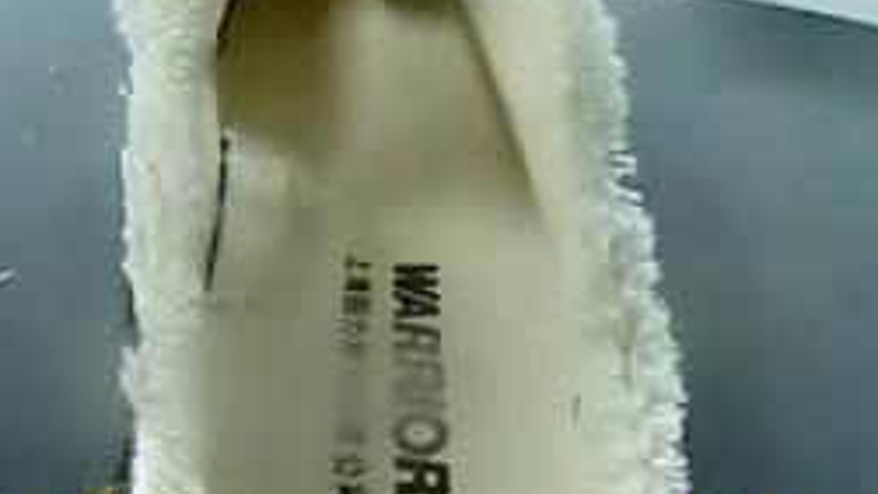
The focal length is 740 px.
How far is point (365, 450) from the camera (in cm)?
11.1
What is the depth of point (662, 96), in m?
0.235
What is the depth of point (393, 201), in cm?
14.3
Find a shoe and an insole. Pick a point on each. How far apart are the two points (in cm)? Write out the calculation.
Shoe: at (411, 481), depth ~ 10.7 cm
Insole: at (390, 317), depth ~ 12.7 cm
Difference in the image plane ~ 2.3 cm
Depth difference = 12.7 - 10.7 = 2.0 cm
Total distance = sqrt(difference in the image plane**2 + depth difference**2) = sqrt(2.3**2 + 2.0**2) = 3.0 cm
